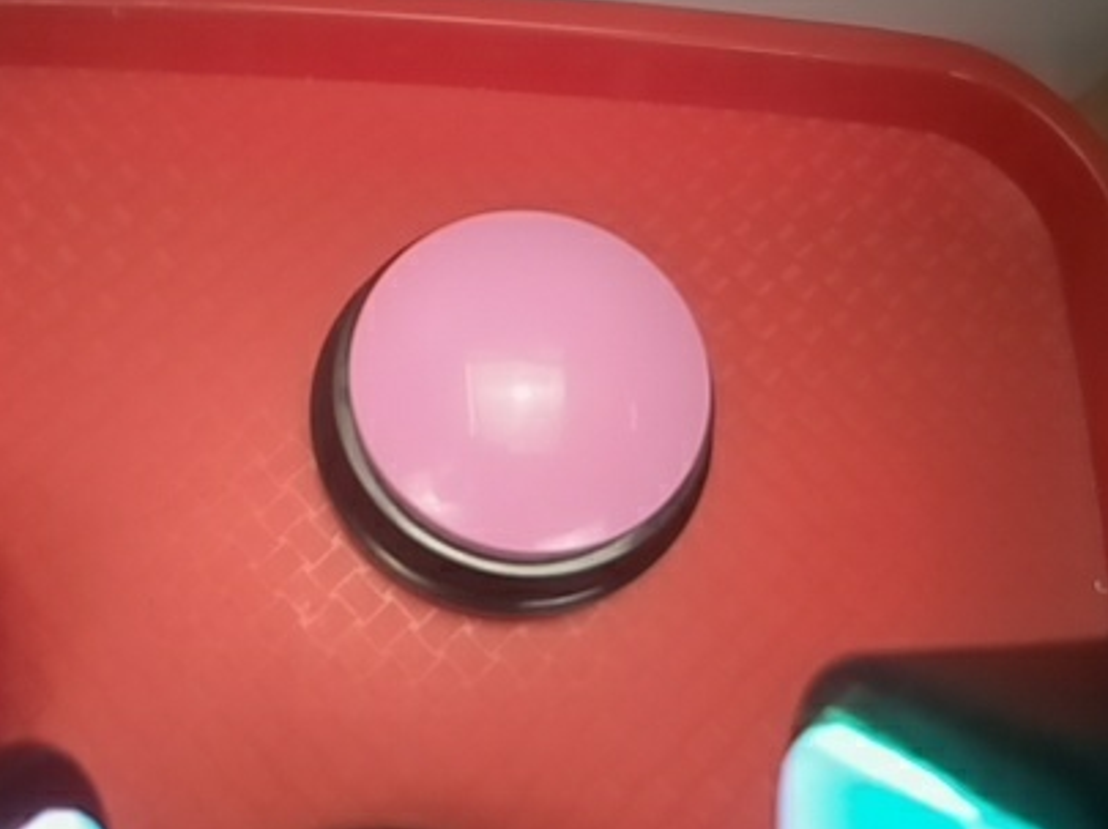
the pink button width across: 2.7 inches
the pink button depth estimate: 6.8 inches
